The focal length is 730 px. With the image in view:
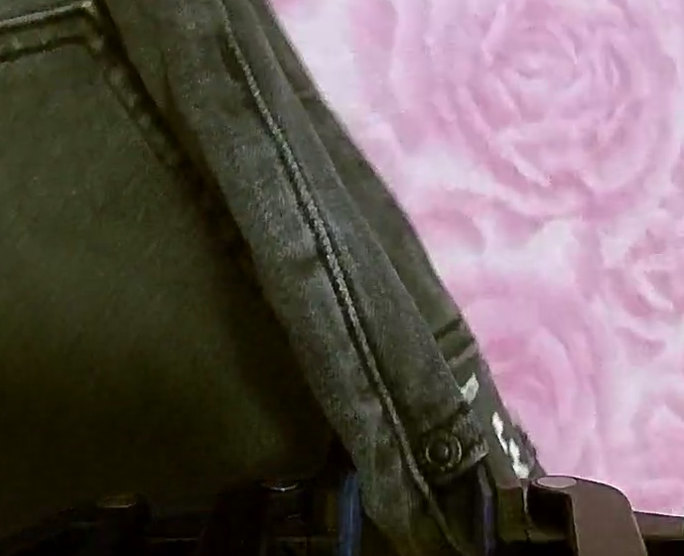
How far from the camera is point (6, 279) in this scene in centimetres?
15.6

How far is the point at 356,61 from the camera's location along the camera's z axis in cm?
23.5

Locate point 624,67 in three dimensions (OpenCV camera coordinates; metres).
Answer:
(0.116, -0.088, 0.277)

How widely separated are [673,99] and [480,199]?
114mm

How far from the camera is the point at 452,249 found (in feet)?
0.775

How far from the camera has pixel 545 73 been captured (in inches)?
10.36

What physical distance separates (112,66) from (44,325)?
0.212 feet

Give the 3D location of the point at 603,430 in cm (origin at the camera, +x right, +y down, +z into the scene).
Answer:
(9.4, 5.5, 24.7)

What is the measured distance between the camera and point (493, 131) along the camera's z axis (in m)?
0.253

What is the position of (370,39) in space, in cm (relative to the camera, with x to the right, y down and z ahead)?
(0.9, -8.1, 23.9)

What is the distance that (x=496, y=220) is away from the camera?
245 millimetres

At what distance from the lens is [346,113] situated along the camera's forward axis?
0.231m

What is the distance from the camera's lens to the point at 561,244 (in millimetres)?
256

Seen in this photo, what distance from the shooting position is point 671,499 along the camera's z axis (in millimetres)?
255

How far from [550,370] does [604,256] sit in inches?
2.07
